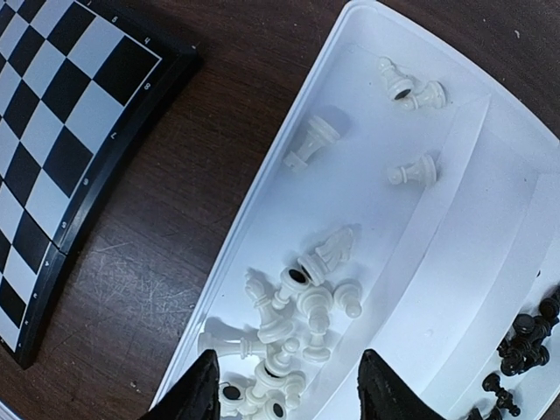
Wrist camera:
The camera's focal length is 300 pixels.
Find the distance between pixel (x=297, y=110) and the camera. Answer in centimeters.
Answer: 11.5
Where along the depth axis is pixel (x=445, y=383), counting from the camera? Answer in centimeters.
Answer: 15.1
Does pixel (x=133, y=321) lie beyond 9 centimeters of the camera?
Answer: yes
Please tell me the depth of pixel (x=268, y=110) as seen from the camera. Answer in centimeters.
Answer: 15.4
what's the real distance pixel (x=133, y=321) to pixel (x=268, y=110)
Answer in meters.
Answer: 0.154
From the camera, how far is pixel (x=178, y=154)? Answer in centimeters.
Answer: 15.6
